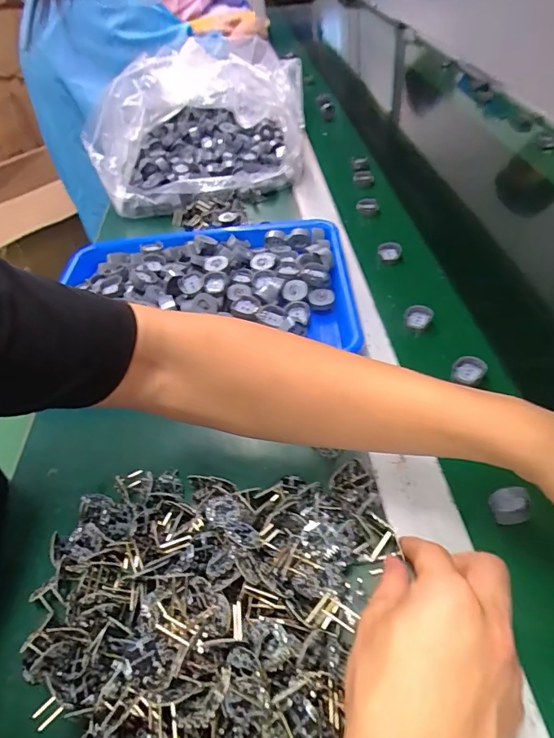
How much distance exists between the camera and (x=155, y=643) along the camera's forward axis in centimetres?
24.8

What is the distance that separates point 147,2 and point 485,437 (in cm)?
110.2

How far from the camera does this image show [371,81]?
209.4 centimetres

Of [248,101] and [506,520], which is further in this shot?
[248,101]

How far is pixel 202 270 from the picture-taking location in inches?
19.62

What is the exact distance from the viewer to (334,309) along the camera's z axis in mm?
479

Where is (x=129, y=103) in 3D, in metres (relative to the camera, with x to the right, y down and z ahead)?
(-0.226, -0.405, 0.694)

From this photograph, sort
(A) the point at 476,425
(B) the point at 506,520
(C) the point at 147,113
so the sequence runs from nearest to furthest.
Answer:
(A) the point at 476,425
(B) the point at 506,520
(C) the point at 147,113

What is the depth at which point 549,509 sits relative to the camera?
0.314 meters

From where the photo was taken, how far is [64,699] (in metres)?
0.257

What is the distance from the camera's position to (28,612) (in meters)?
0.301

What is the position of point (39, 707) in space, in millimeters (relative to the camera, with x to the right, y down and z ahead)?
(-138, 197, 264)

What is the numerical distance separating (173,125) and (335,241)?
16.94 inches

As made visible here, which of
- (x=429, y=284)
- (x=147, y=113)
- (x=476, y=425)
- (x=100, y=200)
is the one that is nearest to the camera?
(x=476, y=425)

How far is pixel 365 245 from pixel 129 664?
49.4 centimetres

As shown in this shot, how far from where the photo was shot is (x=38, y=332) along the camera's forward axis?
23.9cm

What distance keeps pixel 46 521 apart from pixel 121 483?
0.064 meters

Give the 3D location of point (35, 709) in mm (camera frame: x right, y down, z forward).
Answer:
(-140, 198, 264)

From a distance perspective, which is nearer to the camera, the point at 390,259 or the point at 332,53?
the point at 390,259

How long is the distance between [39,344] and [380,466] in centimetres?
25.0

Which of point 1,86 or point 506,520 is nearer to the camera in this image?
point 506,520

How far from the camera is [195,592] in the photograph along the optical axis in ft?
0.865
